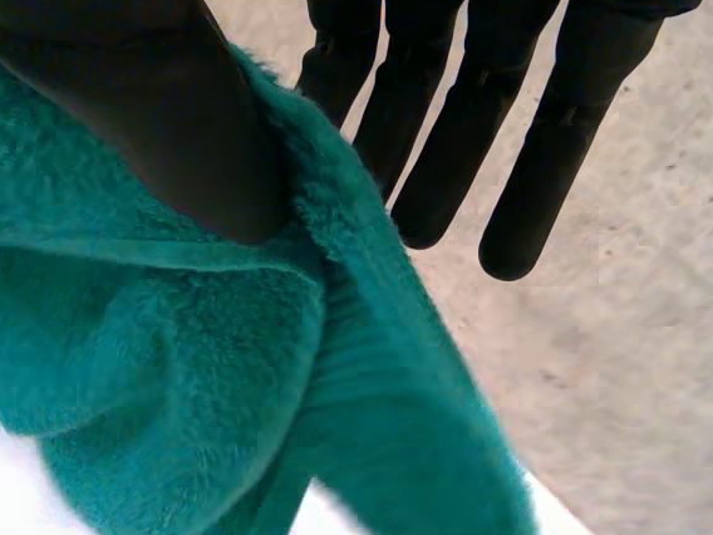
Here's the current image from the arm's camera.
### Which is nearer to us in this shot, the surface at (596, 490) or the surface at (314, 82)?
surface at (314, 82)

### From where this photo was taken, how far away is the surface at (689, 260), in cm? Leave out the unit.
51.8

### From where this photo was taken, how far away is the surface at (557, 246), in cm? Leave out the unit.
57.5

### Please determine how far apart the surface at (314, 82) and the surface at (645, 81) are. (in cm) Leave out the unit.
50.3

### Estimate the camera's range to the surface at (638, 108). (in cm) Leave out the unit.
51.5

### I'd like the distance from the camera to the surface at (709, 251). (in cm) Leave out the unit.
50.9

